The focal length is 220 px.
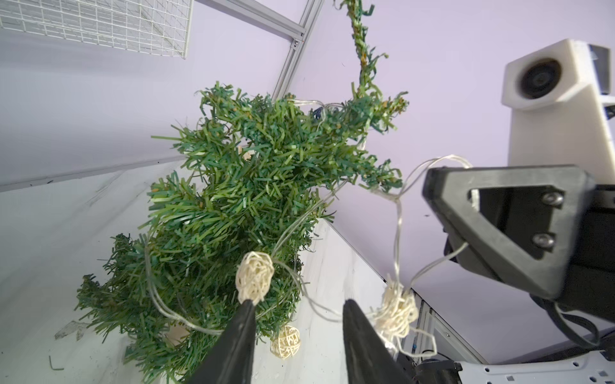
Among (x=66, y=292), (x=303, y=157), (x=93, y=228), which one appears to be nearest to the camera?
(x=303, y=157)

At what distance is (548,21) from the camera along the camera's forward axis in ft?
1.331

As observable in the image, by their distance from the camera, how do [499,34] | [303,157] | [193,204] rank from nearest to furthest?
1. [303,157]
2. [193,204]
3. [499,34]

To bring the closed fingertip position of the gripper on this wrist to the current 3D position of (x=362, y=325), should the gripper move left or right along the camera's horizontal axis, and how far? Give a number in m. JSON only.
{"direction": "right", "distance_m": 0.022}

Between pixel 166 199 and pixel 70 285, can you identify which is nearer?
pixel 166 199

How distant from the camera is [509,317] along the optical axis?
22.30 inches

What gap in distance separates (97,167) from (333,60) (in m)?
0.651

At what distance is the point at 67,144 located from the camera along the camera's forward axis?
41.6cm

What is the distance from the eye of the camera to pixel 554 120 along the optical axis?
141 mm

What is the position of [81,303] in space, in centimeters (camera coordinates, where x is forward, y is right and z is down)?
(20.4, -21.0, 10.2)

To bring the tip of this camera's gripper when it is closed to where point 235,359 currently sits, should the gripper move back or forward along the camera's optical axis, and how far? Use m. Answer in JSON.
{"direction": "back", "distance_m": 0.033}

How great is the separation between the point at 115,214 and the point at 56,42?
0.276 meters

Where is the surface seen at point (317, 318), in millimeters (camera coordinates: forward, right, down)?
(476, 32, 268)

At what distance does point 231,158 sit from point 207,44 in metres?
0.468

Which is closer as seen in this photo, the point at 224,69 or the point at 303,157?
the point at 303,157

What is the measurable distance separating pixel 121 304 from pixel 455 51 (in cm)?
69.0

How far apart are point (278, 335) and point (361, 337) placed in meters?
0.170

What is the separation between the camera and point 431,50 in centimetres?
50.4

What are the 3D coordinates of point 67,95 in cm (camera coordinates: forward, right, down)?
(37.1, -40.7, -15.1)

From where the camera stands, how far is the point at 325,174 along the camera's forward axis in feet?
0.465

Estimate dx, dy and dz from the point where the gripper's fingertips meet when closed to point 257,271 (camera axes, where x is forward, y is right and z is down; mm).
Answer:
(27, -26, -7)

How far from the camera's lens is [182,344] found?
19.1 centimetres

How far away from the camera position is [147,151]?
546mm

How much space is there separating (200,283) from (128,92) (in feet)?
1.499

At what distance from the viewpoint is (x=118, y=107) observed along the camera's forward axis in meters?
0.437

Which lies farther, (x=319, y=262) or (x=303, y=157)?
(x=319, y=262)

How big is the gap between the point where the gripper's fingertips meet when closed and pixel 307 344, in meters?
0.412
